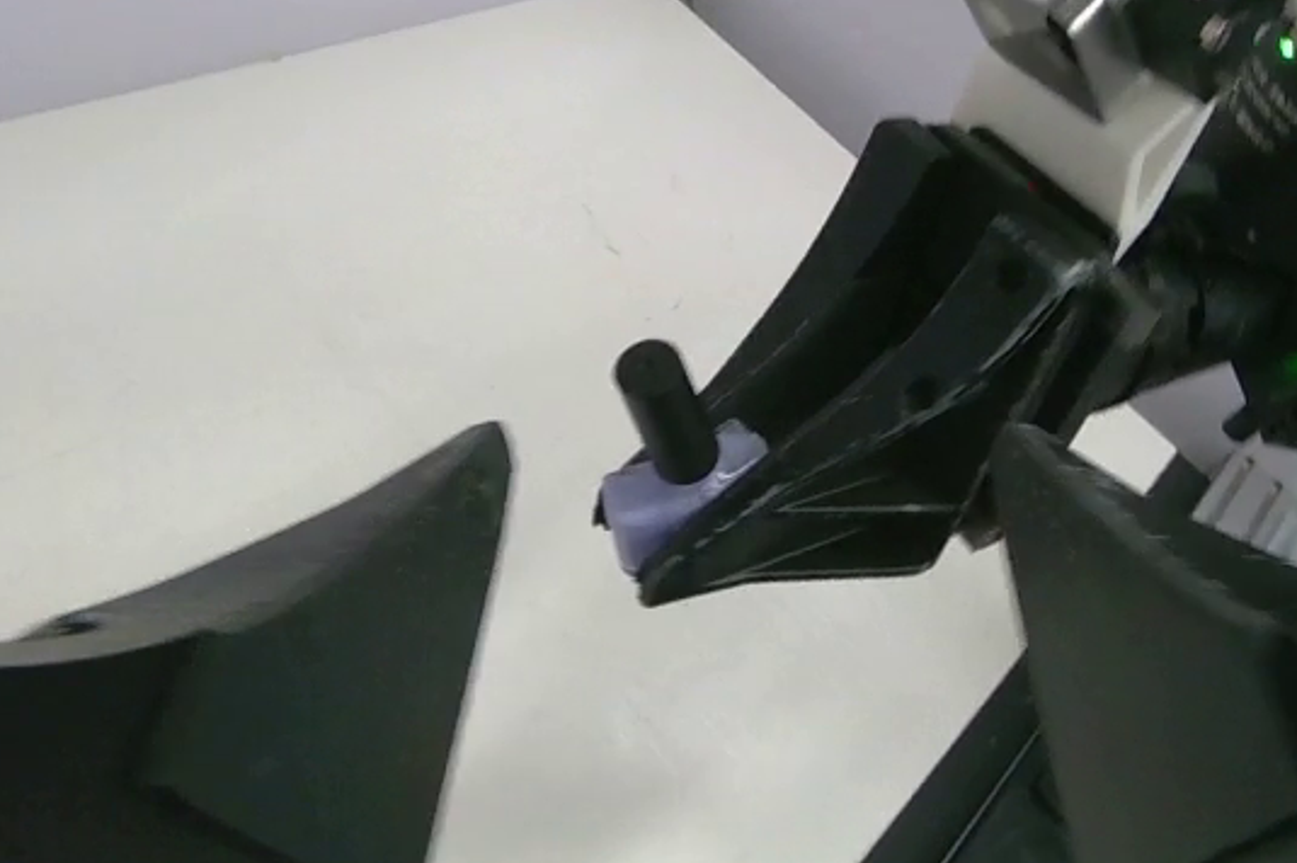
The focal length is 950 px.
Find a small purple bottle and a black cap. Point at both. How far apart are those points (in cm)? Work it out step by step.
Small purple bottle: at (650, 498), depth ≈ 21.8 cm
Black cap: at (667, 413), depth ≈ 19.4 cm
Difference in the image plane ≈ 2.2 cm
Depth difference = 21.8 − 19.4 = 2.4 cm
Straight-line distance = √(difference in the image plane² + depth difference²) = √(2.2² + 2.4²) = 3.3 cm
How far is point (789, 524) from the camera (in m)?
0.224
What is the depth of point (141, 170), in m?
0.632
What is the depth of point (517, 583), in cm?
55.0
